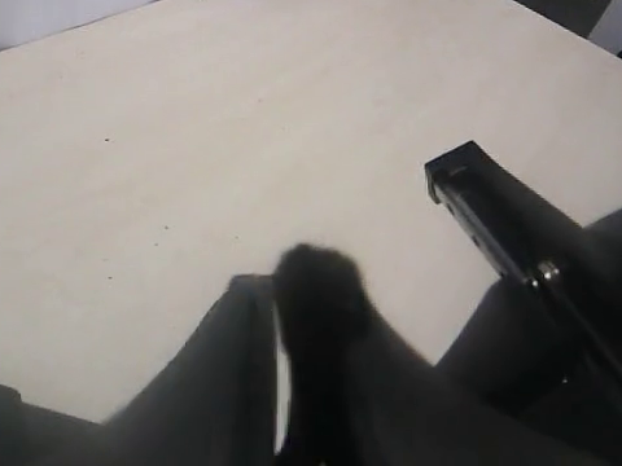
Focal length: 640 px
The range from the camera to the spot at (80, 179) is four hundred twenty-eight millimetres.
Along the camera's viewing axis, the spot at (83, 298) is three hundred sixty-seven millimetres out.
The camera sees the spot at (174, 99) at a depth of five hundred sixteen millimetres.
